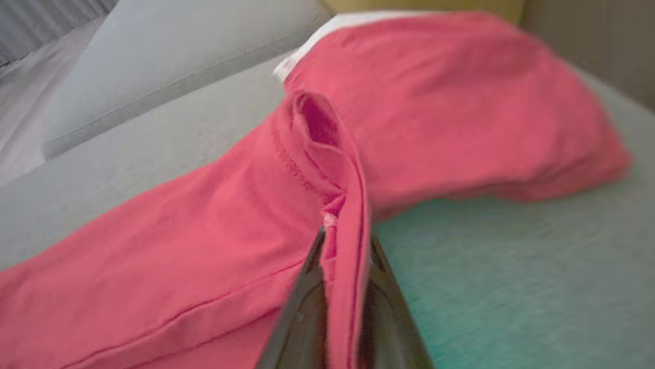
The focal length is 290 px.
What's the camera depth reading for the spot at pixel (400,245) in meters? Just the number. 0.139
Work out how far the spot at pixel (101,61) is from the camera's viewpoint. In meters, please. Just the number. 0.532
Does the spot at pixel (204,149) lie farther from the camera than the spot at pixel (137,71)? (yes/no) no
camera to the spot at pixel (637,75) longer than camera to the spot at pixel (272,2)? (yes/no) no
From this vantage point, how far off is the spot at pixel (99,270) in meters? Just the number. 0.141
